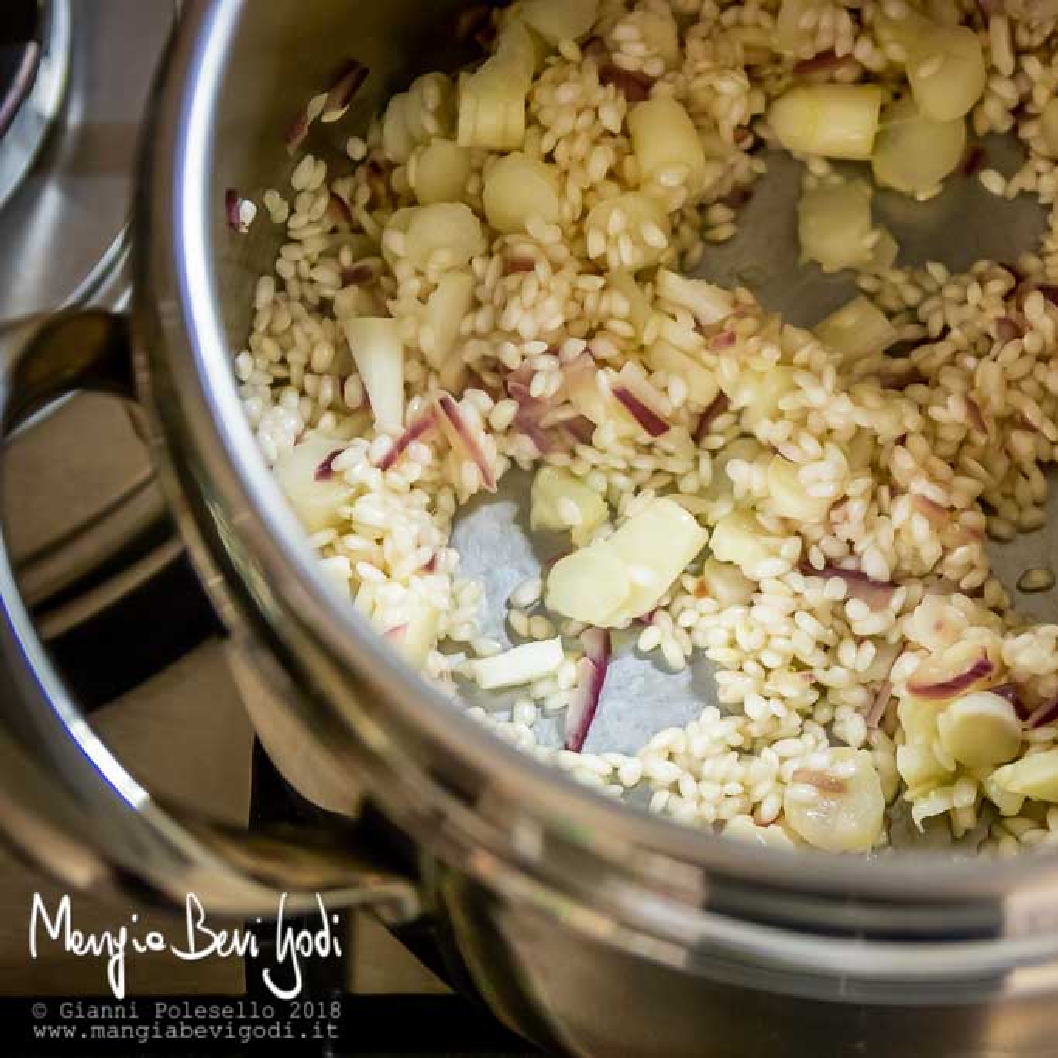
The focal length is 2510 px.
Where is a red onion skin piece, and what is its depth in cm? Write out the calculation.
Pixel: (587, 687)
Edge pixels: (575, 752), (600, 629)
Size in pixels = √((600 - 575)² + (752 - 629)²) = 126 px
Physical size ≈ 2.1 cm
Depth = focal length · physical size / size in pixels = 2510 · 2.1 / 126 = 41.8 cm
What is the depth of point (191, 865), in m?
0.325
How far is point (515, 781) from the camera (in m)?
0.313
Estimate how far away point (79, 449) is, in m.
0.425
